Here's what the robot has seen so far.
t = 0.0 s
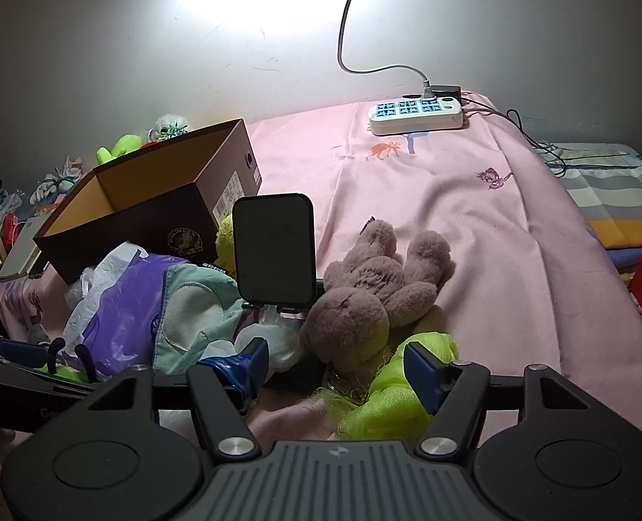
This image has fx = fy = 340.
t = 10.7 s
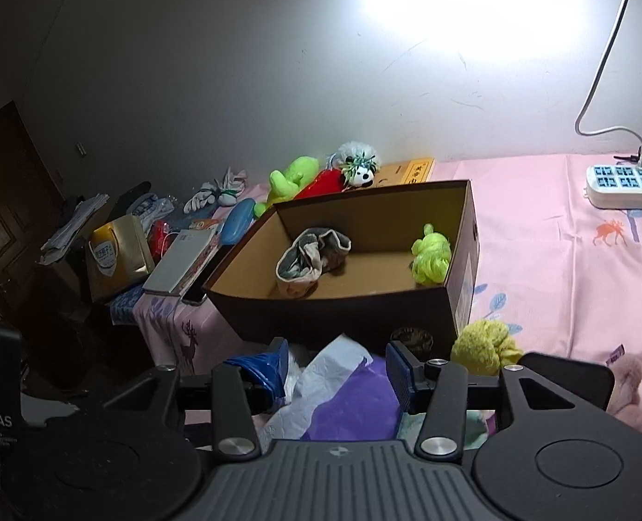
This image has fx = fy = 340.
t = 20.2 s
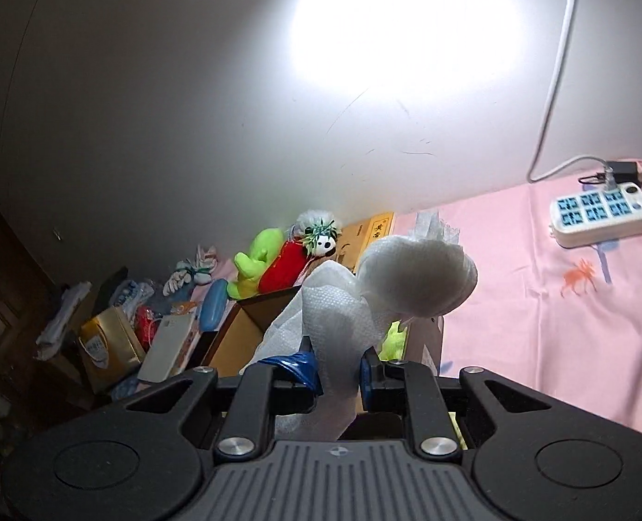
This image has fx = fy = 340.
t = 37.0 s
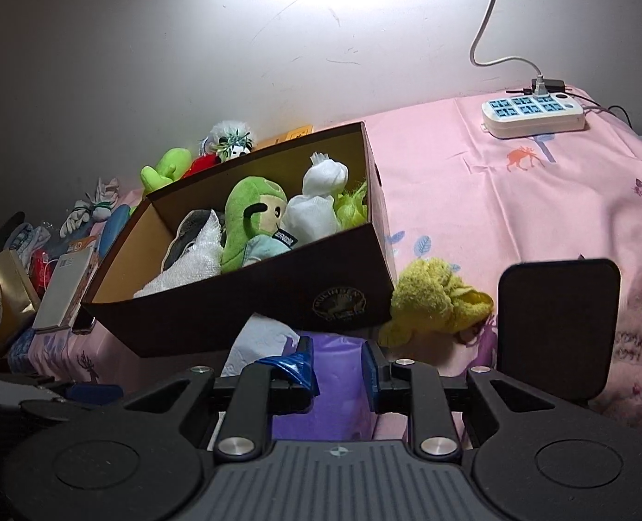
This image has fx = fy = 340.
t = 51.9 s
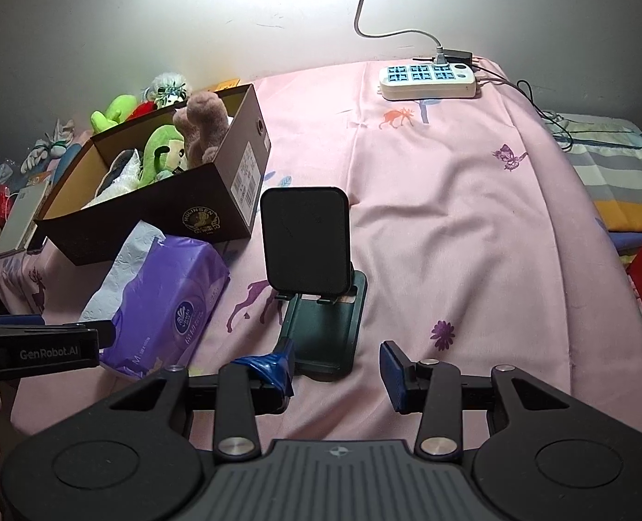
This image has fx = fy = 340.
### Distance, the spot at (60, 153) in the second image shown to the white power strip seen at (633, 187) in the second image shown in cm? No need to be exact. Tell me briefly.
246 cm or so.

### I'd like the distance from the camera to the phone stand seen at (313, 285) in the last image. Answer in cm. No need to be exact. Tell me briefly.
27 cm, roughly.

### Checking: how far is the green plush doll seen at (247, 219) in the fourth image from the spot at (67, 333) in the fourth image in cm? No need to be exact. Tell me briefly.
Around 46 cm.

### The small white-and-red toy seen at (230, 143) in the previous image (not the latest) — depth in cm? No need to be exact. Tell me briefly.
Around 64 cm.

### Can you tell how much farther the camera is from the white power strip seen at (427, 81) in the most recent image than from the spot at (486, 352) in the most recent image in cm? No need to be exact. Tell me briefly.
I'd say 24 cm.

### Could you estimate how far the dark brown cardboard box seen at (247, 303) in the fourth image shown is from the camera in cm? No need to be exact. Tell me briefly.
About 27 cm from the camera.

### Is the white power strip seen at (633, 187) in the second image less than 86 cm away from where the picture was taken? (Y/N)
Y

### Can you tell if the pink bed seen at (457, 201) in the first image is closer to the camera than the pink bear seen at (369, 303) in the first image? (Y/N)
N

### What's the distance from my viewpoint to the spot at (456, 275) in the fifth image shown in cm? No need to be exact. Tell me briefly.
The depth is 31 cm.

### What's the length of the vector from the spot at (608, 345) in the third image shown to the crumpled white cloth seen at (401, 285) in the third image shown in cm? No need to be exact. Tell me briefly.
It's about 34 cm.

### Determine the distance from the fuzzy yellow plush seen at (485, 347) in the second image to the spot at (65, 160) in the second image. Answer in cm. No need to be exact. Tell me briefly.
About 225 cm, straight-line.

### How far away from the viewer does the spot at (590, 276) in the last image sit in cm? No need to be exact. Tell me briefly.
It's roughly 28 cm from the lens.

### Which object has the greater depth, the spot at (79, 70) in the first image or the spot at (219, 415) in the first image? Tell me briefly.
The spot at (79, 70) in the first image, I'd say.

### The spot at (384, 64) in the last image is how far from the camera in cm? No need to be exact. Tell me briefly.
Roughly 64 cm.

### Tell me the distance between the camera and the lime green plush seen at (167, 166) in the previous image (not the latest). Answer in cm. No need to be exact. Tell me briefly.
66 cm from the camera.

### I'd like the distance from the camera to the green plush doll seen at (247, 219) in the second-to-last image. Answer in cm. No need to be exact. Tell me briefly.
It's 37 cm away.

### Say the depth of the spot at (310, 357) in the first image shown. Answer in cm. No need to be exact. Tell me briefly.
28 cm, roughly.

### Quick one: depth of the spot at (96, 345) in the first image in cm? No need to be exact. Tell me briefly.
It's about 26 cm away.

